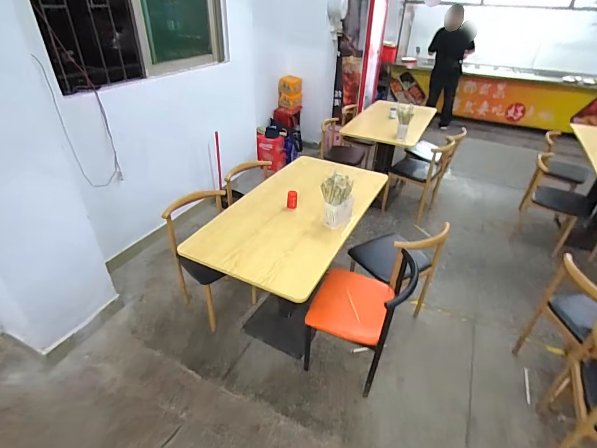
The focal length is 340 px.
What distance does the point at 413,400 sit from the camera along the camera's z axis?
1.59m

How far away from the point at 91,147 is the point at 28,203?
423 mm

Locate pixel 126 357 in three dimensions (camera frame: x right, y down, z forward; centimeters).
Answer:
(-84.0, 65.3, 167.1)

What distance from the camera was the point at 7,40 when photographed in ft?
4.04

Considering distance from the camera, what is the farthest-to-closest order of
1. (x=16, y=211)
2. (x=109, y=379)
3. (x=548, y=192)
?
(x=548, y=192), (x=109, y=379), (x=16, y=211)

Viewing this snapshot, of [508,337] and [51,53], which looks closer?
[51,53]

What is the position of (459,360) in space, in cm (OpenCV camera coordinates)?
(79.9, 67.8, 169.8)

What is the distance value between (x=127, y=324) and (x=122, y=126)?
1.10 m

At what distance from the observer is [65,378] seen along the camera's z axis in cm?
152.4

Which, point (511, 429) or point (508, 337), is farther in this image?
point (508, 337)

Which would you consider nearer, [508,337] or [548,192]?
[508,337]

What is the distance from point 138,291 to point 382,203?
6.334 feet

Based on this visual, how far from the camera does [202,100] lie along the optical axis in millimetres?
2521

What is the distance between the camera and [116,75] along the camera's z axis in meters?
2.00

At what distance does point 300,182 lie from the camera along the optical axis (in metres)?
1.75

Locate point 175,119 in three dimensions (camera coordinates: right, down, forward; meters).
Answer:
(-0.848, -0.721, 2.351)

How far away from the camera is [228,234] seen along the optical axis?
146.7cm

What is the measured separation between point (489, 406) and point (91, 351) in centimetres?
190.0

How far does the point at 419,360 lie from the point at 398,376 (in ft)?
0.46

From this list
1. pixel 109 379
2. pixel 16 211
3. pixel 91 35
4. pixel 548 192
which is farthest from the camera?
pixel 548 192

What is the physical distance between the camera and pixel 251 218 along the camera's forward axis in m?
1.57

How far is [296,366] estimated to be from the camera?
1.69m

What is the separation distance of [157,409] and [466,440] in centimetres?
134.4
